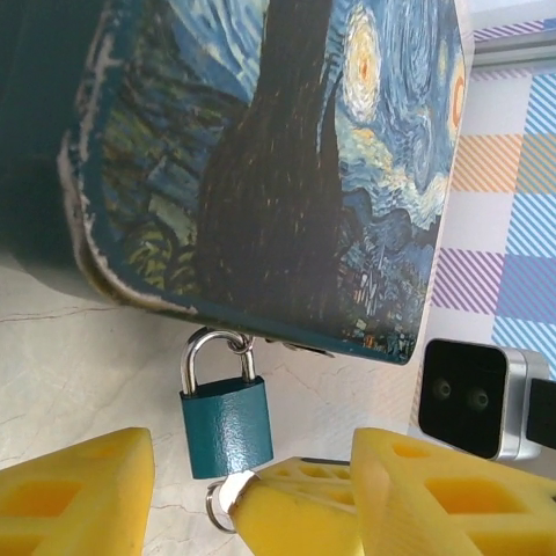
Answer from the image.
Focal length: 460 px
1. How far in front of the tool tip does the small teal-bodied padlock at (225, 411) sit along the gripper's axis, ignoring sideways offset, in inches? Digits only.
1.1
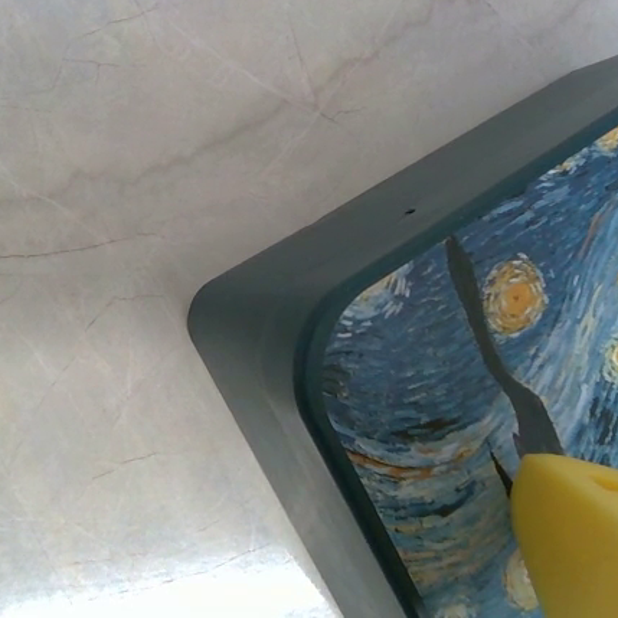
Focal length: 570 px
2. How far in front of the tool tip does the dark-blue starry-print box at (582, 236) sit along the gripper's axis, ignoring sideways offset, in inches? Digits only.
0.8
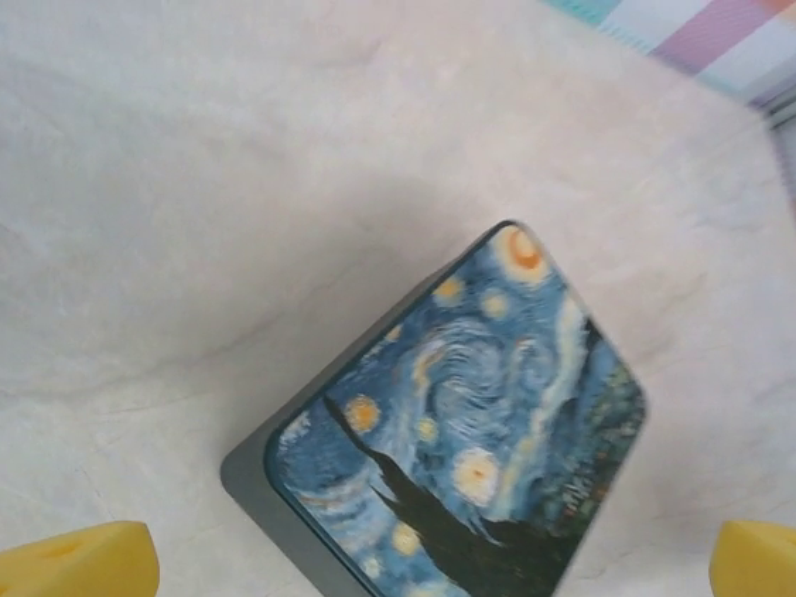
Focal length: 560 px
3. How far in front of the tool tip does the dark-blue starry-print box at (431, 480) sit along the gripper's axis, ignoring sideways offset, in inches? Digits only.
3.9
